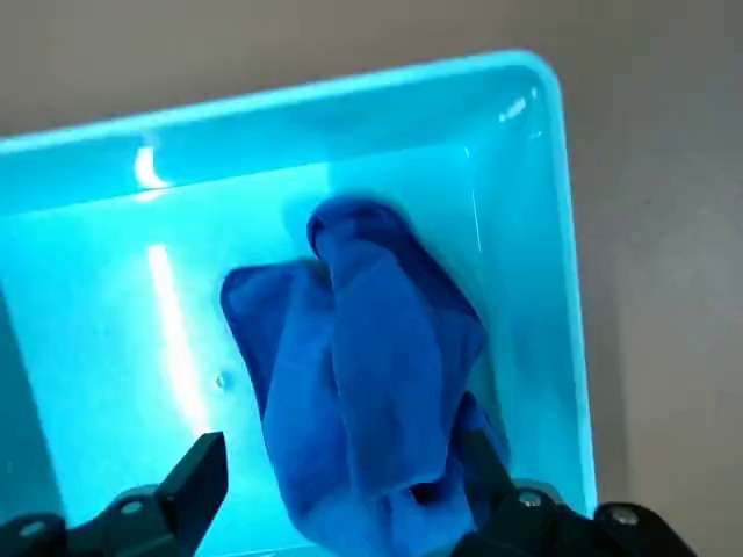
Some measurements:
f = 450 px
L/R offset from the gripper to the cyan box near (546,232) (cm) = 6.9 to the right
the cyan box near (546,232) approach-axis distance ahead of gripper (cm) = 0.9
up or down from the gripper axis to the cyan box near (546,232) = up
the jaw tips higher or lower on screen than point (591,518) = higher
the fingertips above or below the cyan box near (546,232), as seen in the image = below
